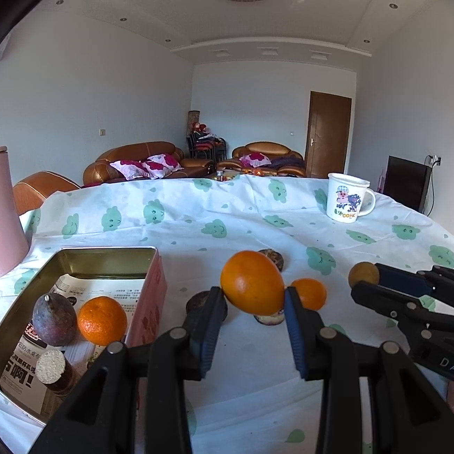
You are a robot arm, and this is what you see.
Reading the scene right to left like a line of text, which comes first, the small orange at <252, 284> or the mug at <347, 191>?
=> the mug
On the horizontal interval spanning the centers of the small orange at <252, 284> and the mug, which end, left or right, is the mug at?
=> right
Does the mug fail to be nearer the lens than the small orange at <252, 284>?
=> yes
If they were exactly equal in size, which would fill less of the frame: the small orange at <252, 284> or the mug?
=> the mug
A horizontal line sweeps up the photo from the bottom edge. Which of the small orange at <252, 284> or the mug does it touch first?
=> the small orange
